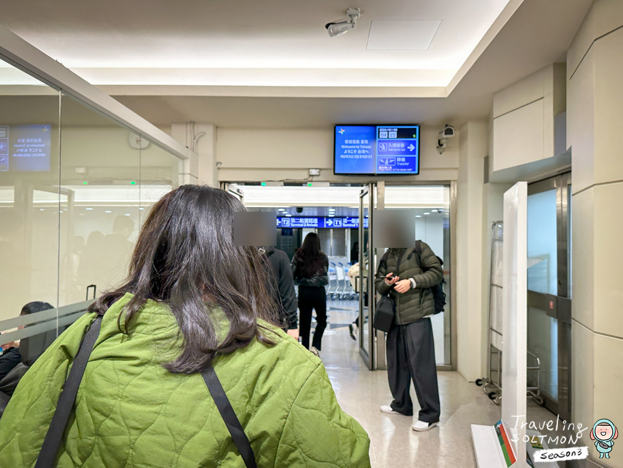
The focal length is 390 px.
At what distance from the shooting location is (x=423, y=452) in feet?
8.48

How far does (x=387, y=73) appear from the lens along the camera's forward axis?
3.57m

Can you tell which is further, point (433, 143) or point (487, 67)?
point (433, 143)

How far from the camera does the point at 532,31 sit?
238 cm

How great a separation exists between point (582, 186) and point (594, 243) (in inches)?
13.9

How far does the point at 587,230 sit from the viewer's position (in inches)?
82.1

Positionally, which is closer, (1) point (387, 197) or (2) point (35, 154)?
(2) point (35, 154)

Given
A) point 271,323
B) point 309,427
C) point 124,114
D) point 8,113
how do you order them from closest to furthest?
point 309,427, point 271,323, point 8,113, point 124,114

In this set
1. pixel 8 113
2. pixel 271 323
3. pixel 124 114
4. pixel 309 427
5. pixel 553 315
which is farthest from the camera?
pixel 553 315

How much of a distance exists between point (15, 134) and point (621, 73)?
2.81m

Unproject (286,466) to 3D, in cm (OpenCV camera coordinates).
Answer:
(-4, 38, 65)

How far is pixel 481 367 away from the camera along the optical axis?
3906 millimetres

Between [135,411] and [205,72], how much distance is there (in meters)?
3.49

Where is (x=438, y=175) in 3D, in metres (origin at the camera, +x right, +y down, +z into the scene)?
(1.39, -0.64, 4.29)

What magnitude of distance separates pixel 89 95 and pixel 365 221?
3.33 metres

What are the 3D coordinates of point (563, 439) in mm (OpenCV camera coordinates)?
(1467, 1192, 2277)

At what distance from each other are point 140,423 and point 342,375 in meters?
3.72

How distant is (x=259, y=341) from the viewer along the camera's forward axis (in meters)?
0.68

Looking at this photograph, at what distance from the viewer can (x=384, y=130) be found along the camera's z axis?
4.13 metres

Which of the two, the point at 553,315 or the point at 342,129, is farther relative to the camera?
the point at 342,129

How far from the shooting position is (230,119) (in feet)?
13.3

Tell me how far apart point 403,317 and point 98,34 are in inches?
124

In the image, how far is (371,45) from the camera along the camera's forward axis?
315cm
